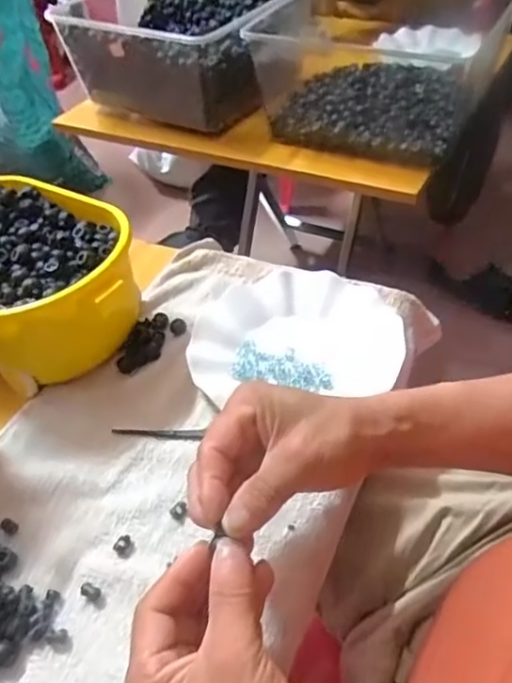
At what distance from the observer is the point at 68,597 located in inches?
14.92

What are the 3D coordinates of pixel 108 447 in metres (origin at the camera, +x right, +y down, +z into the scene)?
(-0.116, 0.086, 0.461)

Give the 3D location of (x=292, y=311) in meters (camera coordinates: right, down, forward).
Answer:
(0.036, -0.027, 0.551)

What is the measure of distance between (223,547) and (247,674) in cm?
6.6

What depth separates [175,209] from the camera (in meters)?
1.668

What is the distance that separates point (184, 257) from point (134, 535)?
323 mm

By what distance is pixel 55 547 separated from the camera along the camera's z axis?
1.328 feet

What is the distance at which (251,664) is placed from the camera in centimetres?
25.6

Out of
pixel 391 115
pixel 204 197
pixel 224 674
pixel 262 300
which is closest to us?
pixel 224 674

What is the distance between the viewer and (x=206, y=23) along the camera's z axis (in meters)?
0.936

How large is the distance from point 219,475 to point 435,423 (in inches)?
5.61

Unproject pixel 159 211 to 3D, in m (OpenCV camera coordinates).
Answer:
(-0.281, -0.378, 1.732)

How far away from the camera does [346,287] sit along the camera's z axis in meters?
0.552

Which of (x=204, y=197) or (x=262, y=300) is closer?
(x=262, y=300)

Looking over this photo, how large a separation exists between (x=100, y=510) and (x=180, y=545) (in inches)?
2.67

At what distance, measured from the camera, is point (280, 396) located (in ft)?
1.117

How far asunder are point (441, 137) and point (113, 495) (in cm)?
59.3

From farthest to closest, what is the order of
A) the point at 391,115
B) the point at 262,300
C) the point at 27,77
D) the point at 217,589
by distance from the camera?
1. the point at 27,77
2. the point at 391,115
3. the point at 262,300
4. the point at 217,589

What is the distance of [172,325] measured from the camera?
21.56 inches

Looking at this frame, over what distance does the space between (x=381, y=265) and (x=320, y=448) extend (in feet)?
3.611

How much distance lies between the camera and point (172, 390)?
49.5 cm

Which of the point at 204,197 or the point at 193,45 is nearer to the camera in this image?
the point at 193,45

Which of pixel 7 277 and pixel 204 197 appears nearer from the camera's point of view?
pixel 7 277
